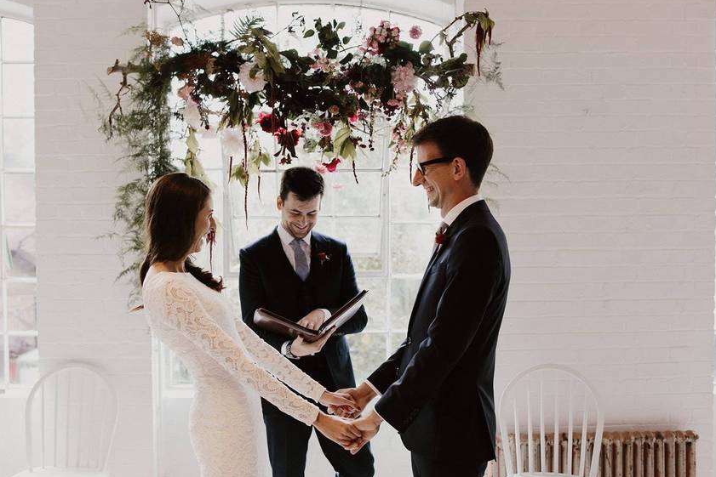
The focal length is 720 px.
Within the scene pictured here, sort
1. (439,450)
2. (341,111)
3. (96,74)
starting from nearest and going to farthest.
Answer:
(439,450) → (341,111) → (96,74)

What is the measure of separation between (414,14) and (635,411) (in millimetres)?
2525

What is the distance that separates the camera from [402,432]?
2387mm

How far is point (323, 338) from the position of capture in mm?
2994

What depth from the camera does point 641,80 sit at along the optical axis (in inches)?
144

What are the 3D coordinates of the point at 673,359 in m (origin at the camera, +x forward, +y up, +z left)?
(3.73, -0.62, -1.62)

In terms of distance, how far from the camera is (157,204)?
7.65 feet

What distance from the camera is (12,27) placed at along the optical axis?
420 cm

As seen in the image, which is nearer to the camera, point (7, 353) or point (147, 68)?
point (147, 68)

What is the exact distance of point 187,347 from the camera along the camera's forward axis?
234 centimetres

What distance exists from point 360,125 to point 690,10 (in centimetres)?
180

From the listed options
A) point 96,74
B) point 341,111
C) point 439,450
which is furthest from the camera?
point 96,74

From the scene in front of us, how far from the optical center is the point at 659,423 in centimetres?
373

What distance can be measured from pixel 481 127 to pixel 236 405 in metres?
1.24

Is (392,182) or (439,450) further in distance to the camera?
(392,182)

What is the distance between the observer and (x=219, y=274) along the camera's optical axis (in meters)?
4.20

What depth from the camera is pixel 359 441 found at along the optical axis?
255 centimetres

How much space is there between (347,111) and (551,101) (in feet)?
3.89

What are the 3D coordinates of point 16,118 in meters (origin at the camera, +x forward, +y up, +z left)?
(4.19, 0.71, 2.02)

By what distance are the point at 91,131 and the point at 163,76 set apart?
0.69m

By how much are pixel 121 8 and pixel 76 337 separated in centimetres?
172

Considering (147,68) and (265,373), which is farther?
(147,68)

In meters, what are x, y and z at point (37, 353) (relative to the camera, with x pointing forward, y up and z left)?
(4.02, -0.65, 1.81)
